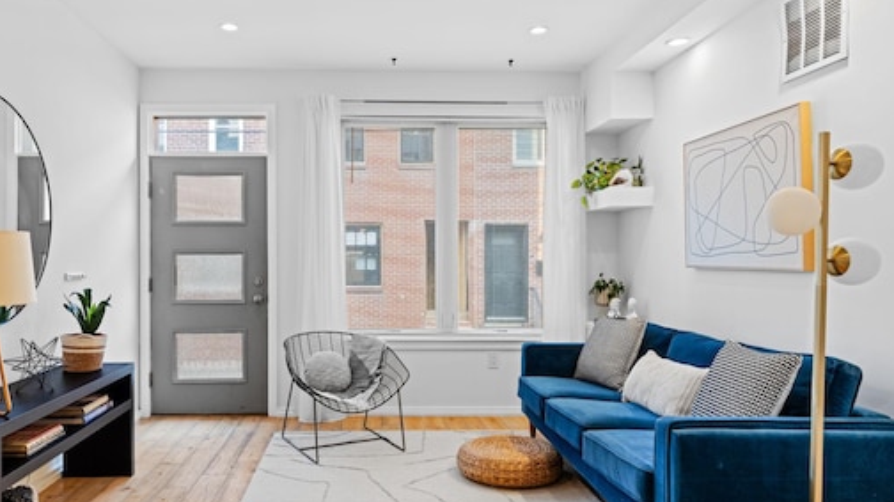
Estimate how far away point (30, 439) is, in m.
2.684
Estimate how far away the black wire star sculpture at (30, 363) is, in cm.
323.2
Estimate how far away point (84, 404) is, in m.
3.162
